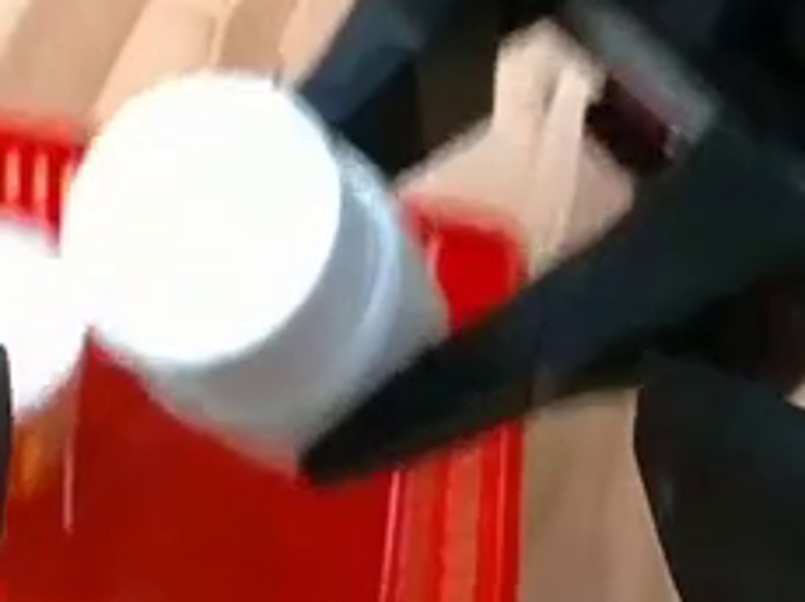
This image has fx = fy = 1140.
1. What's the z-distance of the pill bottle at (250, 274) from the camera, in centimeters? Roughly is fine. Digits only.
13
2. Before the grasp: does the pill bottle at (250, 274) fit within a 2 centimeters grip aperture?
no
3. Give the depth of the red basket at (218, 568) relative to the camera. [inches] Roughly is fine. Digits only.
11
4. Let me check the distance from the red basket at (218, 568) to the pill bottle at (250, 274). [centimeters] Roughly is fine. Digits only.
16
